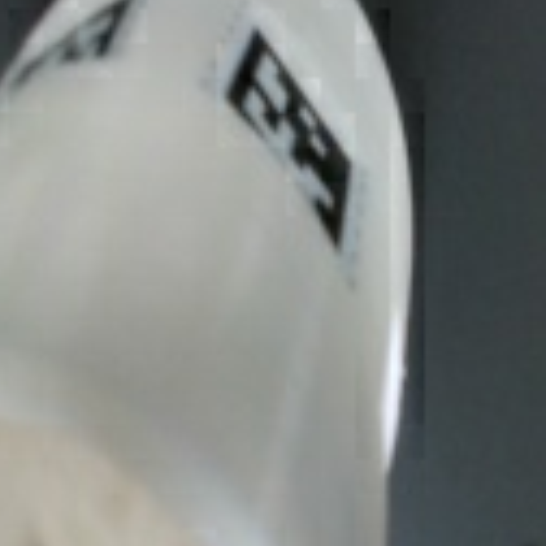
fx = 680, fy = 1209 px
[request] How far is the surface at (6, 517) from me, looking through this camera? In centimetres, please. Number only.
[reply] 12.8
[request] How far is the surface at (457, 366) from me, looking through this camera? In centimetres, please. Number only.
[reply] 16.2
[request] How far is the surface at (370, 49) from me, looking through this camera? In centimetres, please. Number only.
[reply] 13.8
[request] How far is the surface at (97, 218) from me, looking through this camera? In centimetres, please. Number only.
[reply] 7.2
[request] How far is the surface at (127, 88) from me, looking through this camera? In centimetres, please. Number only.
[reply] 8.5
